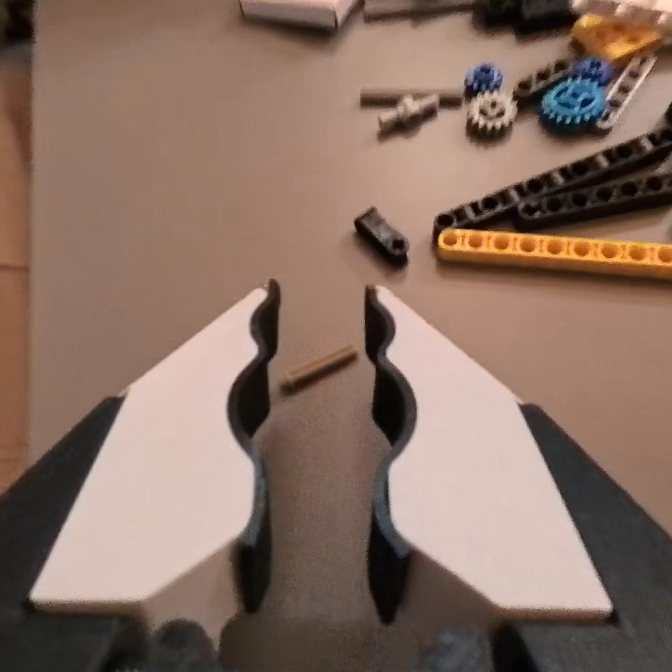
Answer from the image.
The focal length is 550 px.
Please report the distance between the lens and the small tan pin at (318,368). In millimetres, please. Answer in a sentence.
Looking through the camera, the small tan pin at (318,368) is about 172 mm away.
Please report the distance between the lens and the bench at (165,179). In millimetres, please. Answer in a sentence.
Looking through the camera, the bench at (165,179) is about 216 mm away.
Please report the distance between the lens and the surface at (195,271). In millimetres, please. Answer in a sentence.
Looking through the camera, the surface at (195,271) is about 197 mm away.
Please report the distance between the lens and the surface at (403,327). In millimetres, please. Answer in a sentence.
Looking through the camera, the surface at (403,327) is about 113 mm away.
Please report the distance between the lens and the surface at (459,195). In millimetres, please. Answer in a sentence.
Looking through the camera, the surface at (459,195) is about 198 mm away.
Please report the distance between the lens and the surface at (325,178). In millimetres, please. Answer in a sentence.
Looking through the camera, the surface at (325,178) is about 208 mm away.
